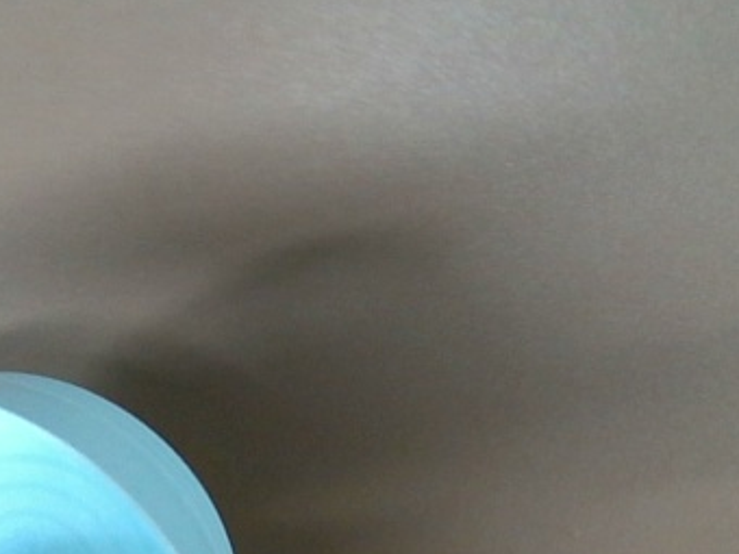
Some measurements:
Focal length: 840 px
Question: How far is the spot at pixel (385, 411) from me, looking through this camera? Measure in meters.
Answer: 0.228 m

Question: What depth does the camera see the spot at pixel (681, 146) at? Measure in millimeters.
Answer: 214 mm

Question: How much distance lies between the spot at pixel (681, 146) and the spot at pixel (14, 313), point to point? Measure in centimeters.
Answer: 17.6 cm

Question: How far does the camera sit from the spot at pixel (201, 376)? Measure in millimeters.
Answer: 226 mm

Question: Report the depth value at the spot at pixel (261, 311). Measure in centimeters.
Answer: 22.3 cm

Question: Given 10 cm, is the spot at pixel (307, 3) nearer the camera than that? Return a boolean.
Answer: false

